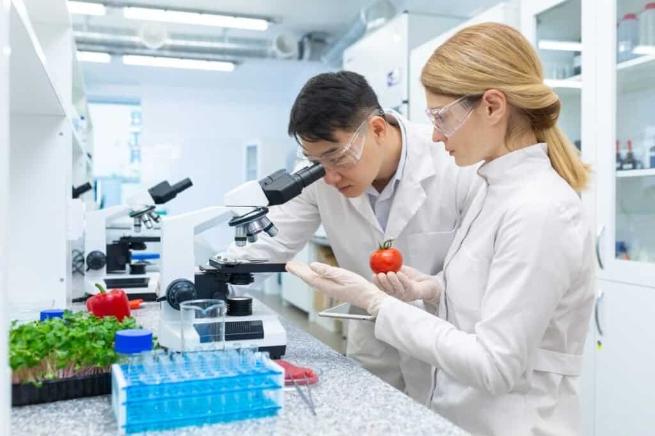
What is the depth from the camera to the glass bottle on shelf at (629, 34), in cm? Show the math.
Opposite edges: (627, 13), (627, 60)
Physical span parallel to the image plane ≈ 18.1 cm
Span in pixels = 60 − 13 = 47 px
Focal length ≈ 570 px
Depth = focal length × physical span ÷ span in pixels = 570 × 18.1 ÷ 47 = 219.5 cm
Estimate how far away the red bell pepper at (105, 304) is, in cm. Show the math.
Opposite edges: (86, 300), (130, 312)
Physical span parallel to the image plane ≈ 13.0 cm
Span in pixels = √((130 − 86)² + (312 − 300)²) = 46 px
Depth = focal length × physical span ÷ span in pixels = 570 × 13.0 ÷ 46 = 161.1 cm
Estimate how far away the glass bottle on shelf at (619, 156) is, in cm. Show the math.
Opposite edges: (618, 139), (619, 169)
Physical span parallel to the image plane ≈ 11.7 cm
Span in pixels = √((619 − 618)² + (169 − 139)²) = 30 px
Depth = focal length × physical span ÷ span in pixels = 570 × 11.7 ÷ 30 = 222.3 cm
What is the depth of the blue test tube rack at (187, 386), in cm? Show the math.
Opposite edges: (111, 396), (283, 376)
Physical span parallel to the image plane ≈ 28.9 cm
Span in pixels = √((283 − 111)² + (396 − 376)²) = 173 px
Depth = focal length × physical span ÷ span in pixels = 570 × 28.9 ÷ 173 = 95.2 cm
